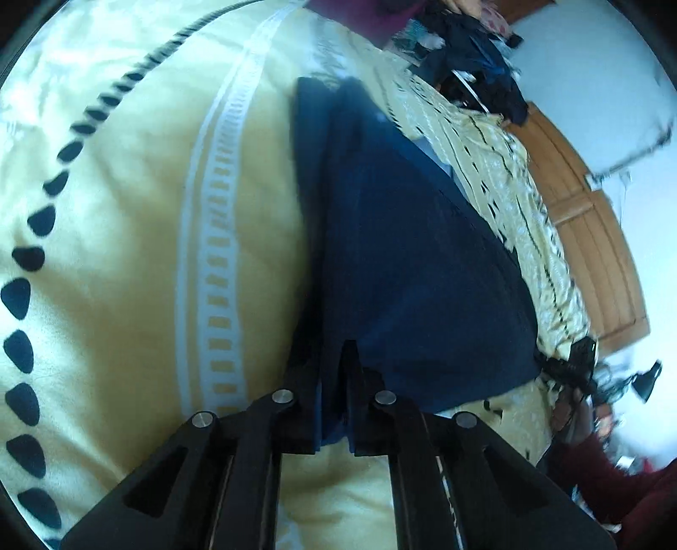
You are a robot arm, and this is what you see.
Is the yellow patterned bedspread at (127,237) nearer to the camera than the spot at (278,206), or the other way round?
The yellow patterned bedspread at (127,237).
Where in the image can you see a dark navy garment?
(415,262)
